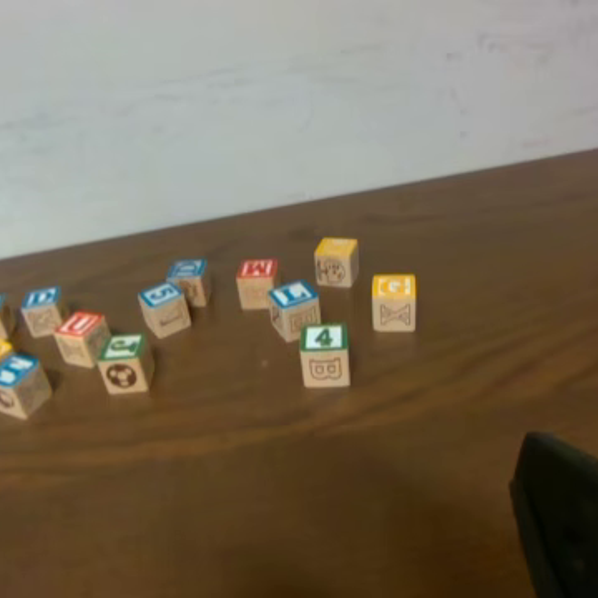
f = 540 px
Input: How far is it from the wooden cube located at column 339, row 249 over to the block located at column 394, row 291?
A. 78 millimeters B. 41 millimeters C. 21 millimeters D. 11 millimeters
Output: A. 78 millimeters
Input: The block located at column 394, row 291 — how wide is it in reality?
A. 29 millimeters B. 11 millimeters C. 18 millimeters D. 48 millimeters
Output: A. 29 millimeters
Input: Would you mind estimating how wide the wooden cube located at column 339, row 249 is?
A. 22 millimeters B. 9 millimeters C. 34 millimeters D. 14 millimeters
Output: C. 34 millimeters
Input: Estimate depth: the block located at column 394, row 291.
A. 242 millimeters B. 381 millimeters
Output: B. 381 millimeters
